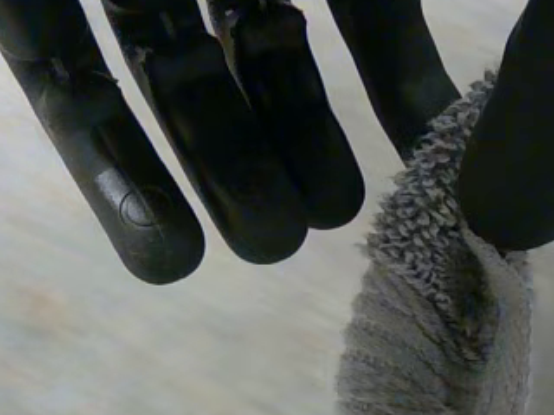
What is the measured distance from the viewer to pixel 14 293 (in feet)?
1.82

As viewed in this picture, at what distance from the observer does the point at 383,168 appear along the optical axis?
0.59 meters

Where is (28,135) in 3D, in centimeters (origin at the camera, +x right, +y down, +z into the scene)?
(-20.2, -5.7, 58.3)

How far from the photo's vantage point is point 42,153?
58.1 centimetres

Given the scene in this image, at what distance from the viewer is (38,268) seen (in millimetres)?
560

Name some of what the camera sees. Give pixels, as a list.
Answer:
- towel [433, 370]

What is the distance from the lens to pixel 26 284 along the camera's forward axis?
557 millimetres

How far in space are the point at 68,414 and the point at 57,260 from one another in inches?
4.83

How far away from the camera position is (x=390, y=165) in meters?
0.59

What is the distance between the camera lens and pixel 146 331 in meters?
0.55

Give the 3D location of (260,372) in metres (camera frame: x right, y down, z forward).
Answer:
(-0.013, 0.135, 0.546)

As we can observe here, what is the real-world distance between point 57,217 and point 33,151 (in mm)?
59

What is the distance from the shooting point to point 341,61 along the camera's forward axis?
608 mm
